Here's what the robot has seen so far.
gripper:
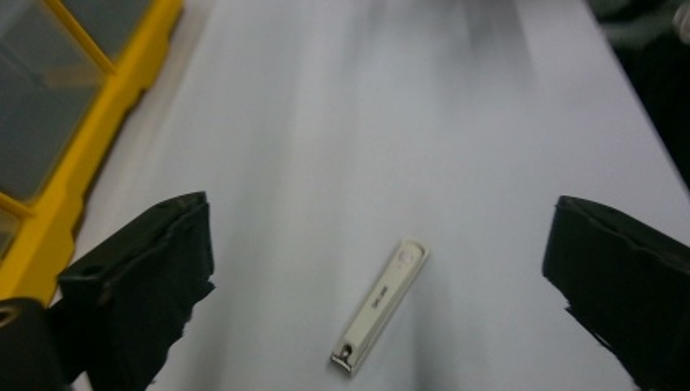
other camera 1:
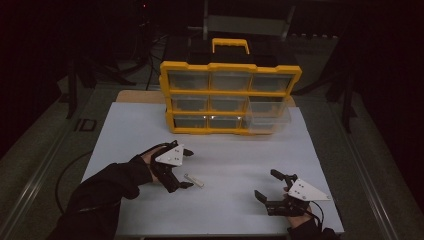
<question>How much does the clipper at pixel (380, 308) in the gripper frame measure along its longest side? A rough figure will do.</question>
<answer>7cm</answer>
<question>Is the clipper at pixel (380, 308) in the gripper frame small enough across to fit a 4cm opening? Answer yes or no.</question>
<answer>yes</answer>
